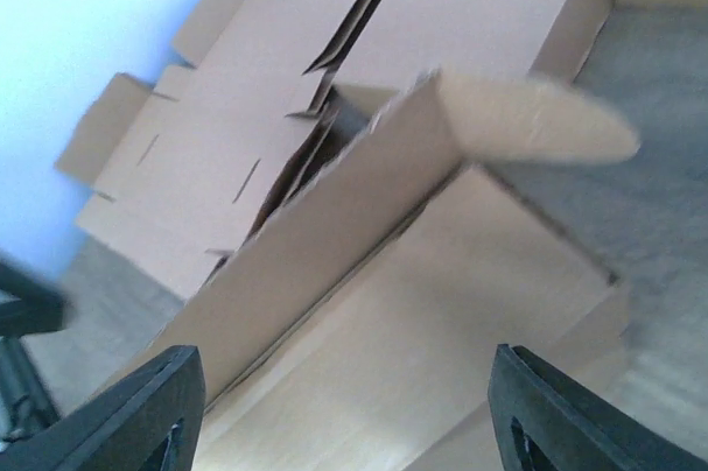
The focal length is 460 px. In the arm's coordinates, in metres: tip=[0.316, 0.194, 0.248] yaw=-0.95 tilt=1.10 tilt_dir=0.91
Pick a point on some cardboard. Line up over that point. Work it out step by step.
Cardboard: pixel (506, 11)
Spot straight below the gripper: (456, 422)
Gap right in the picture ~ 0.055 m
Gap up in the picture ~ 0.304 m
Picture right, in the arm's axes = (cos(yaw), sin(yaw)) = (cos(-0.95), sin(-0.95)) = (0.582, -0.813)
Picture up, in the arm's axes = (-sin(yaw), cos(yaw)) = (0.813, 0.582)
Move = gap right * picture right + gap up * picture up = 0.055 * (0.582, -0.813) + 0.304 * (0.813, 0.582) = (0.279, 0.132) m
New position = tip + move = (0.316, 0.194) + (0.279, 0.132) = (0.595, 0.326) m
Distance to move = sqrt(0.279**2 + 0.132**2) = 0.309 m
Already lined up (within 0.02 m)? 0.309 >= 0.02, so no
